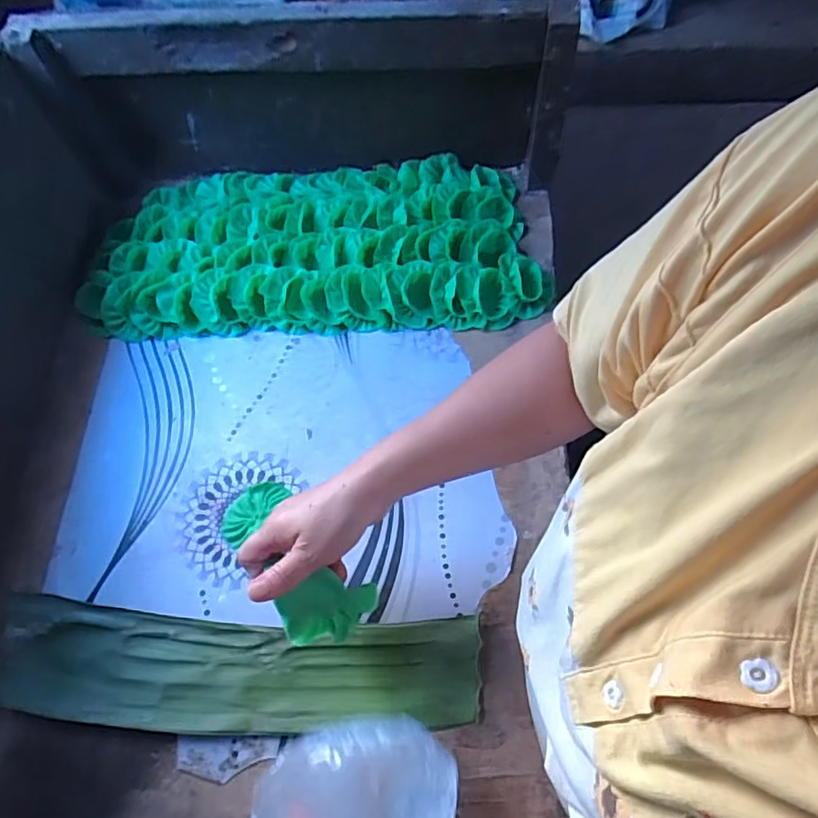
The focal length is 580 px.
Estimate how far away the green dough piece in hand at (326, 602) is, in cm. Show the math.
Edges: (273, 603), (377, 603)
Actual size: about 8.1 cm
Size in pixels = 377 - 273 = 104 px
Distance from the camera = focal length * actual size / size in pixels = 580 * 8.1 / 104 = 45.2 cm
